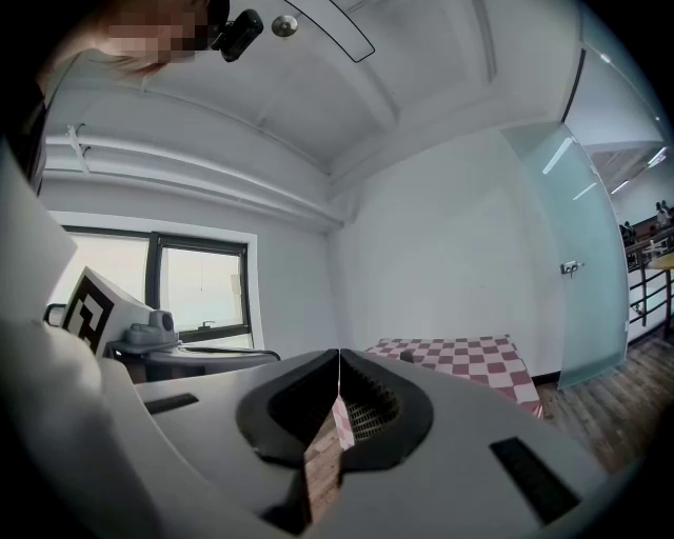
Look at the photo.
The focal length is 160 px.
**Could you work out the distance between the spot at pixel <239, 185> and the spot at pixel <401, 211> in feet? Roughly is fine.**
It comes to 5 ft.

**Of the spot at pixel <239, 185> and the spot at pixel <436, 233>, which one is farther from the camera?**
The farther one is the spot at pixel <436, 233>.

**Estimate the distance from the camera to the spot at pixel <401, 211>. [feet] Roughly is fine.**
Its depth is about 5 ft.

